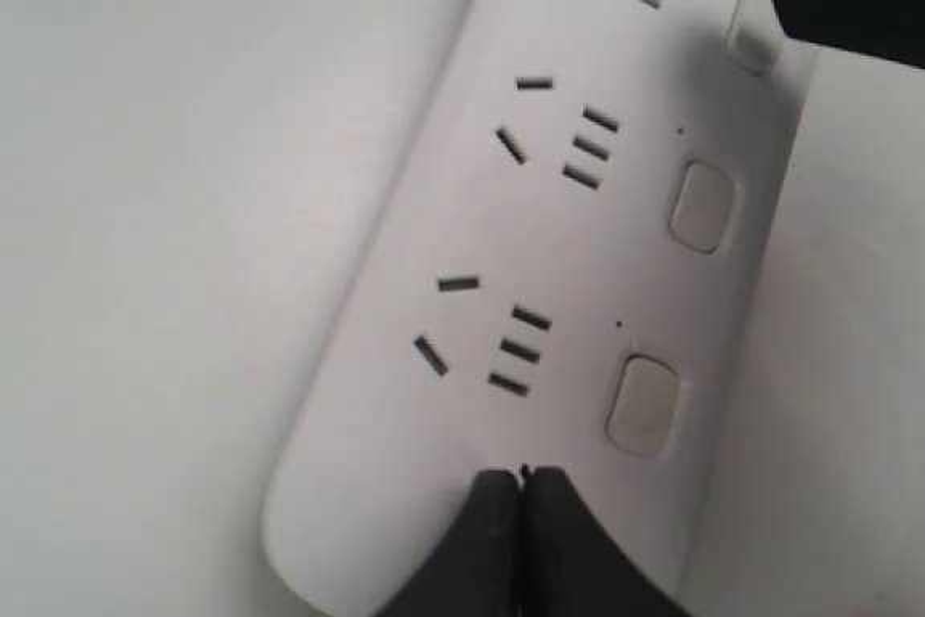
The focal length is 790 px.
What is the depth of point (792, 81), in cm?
17.8
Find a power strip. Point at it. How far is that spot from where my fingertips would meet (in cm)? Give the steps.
Where the fingertips would meet: at (522, 560), depth ≈ 12.0 cm
Power strip: at (543, 314), depth ≈ 14.7 cm
Ahead = object depth - fingertip depth = 14.7 - 12.0 = 2.7 cm
Right of the fingertips ≈ 0.4 cm
Down from the fingertips ≈ -3.9 cm
Straight-line distance = √(ahead² + right² + down²) = √(2.7² + 0.4² + (-3.9)²) = 4.8 cm
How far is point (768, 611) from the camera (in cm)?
17.3
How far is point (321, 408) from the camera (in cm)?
13.7
